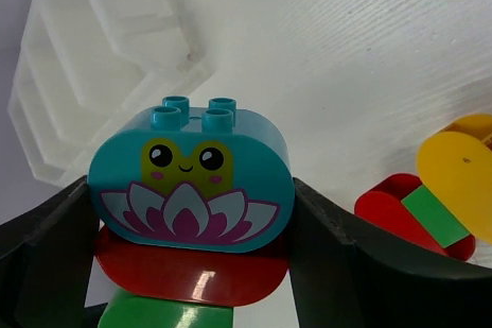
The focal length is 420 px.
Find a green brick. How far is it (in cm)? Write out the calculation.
Position in the image: (434, 217)
Edges: (424, 227), (445, 208)
Span in the image = √((445 - 424)² + (227 - 208)²) = 28 px
Physical span ≈ 1.5 cm
Depth = focal length · physical span / span in the image = 420 · 1.5 / 28 = 22.5 cm
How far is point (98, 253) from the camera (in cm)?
13.6
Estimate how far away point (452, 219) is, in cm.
20.9
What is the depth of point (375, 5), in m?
0.240
